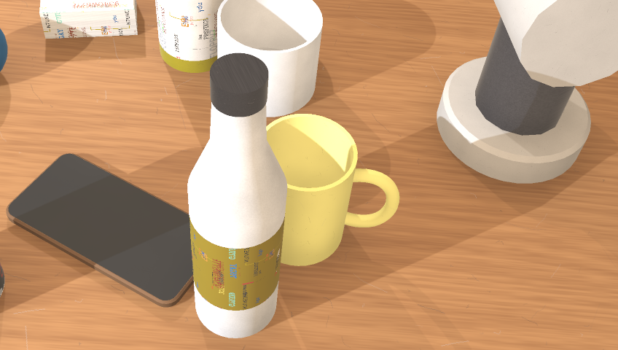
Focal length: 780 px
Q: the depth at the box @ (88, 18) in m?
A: Approximately 0.725 m.
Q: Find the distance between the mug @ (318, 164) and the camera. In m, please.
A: Roughly 0.608 m.
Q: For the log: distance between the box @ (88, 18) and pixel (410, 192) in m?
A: They're about 0.340 m apart.
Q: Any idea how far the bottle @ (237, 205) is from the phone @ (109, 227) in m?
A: My estimate is 0.193 m.
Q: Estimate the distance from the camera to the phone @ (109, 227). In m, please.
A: Around 0.597 m.
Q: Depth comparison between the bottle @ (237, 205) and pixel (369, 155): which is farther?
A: Pixel (369, 155), it's more distant.
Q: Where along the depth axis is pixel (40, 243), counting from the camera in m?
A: Somewhere near 0.593 m.
